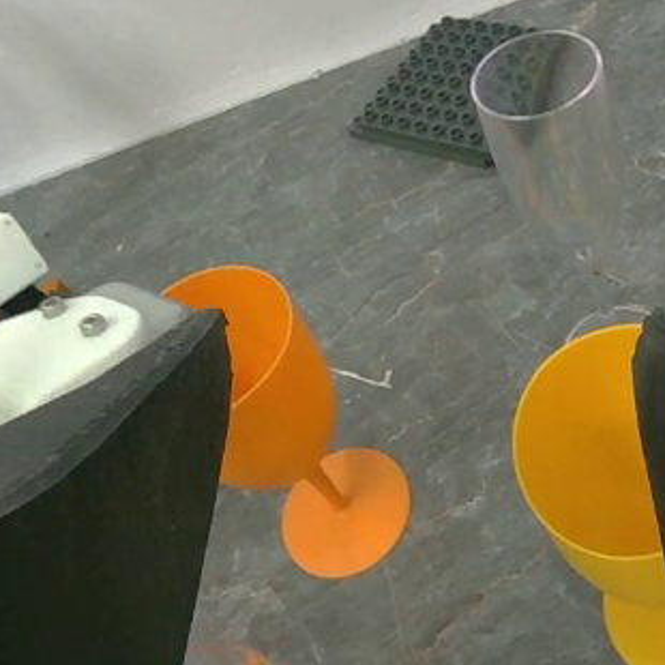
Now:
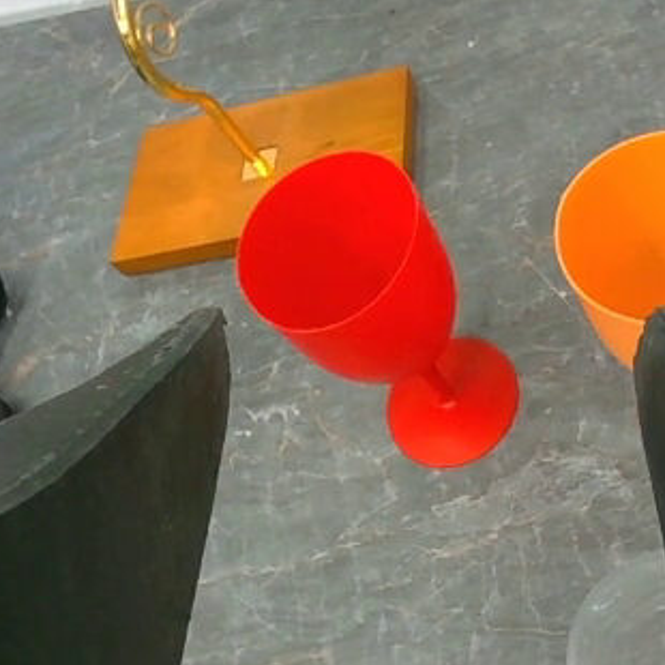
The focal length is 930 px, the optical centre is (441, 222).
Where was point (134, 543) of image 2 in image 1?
on the gripper
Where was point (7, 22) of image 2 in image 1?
out of view
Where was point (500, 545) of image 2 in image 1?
out of view
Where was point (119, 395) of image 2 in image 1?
on the gripper
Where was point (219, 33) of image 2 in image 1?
out of view
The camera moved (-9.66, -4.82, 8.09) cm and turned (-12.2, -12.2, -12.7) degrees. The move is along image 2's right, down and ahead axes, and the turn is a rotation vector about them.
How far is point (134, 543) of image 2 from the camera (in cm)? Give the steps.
Match in image 1: it moves with the camera, so can't triangulate
Estimated depth ≈ 10.1 cm
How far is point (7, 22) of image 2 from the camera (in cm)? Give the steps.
Match in image 1: out of view, so can't triangulate
Estimated depth ≈ 89.9 cm
